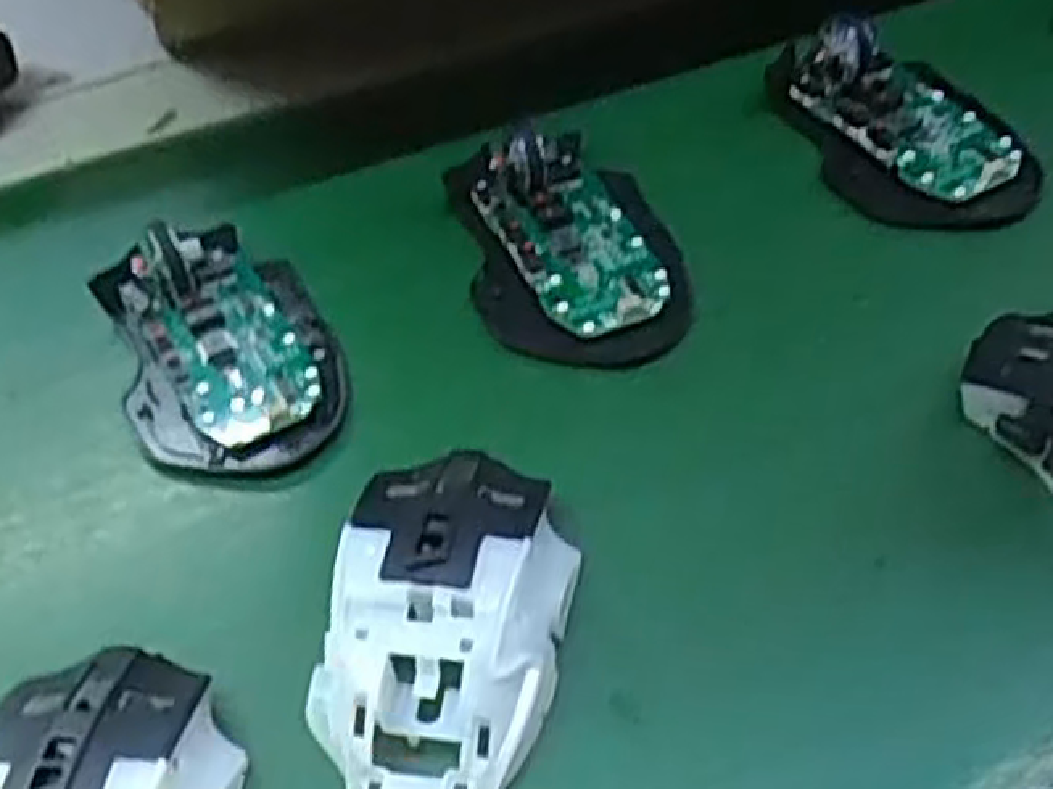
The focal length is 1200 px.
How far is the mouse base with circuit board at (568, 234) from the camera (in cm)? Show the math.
Edges: (471, 290), (691, 290)
Physical span ≈ 7.8 cm
Apparent span = 691 − 471 = 220 px
Distance = focal length × physical span / apparent span = 1200 × 7.8 / 220 = 42.5 cm
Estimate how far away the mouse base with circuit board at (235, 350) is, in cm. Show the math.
Edges: (125, 394), (350, 394)
Physical span ≈ 7.7 cm
Apparent span = 350 − 125 = 225 px
Distance = focal length × physical span / apparent span = 1200 × 7.7 / 225 = 41.1 cm
